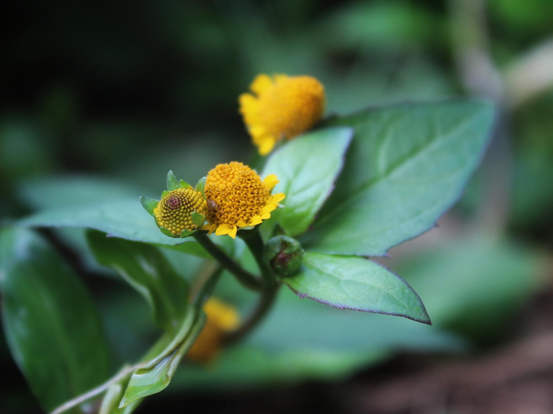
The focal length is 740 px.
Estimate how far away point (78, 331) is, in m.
0.114
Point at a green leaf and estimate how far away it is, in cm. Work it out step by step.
Pixel: (113, 224)
Opposite edges: (18, 220), (208, 254)
Size in the image = sqrt((208 - 18)**2 + (254 - 220)**2) = 193 px
True size ~ 2.6 cm
Depth = focal length * true size / size in the image = 740 * 2.6 / 193 = 10.0 cm
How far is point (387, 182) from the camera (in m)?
0.109
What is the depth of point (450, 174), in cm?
10.7
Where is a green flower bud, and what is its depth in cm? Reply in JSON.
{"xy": [283, 255], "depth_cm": 9.4}
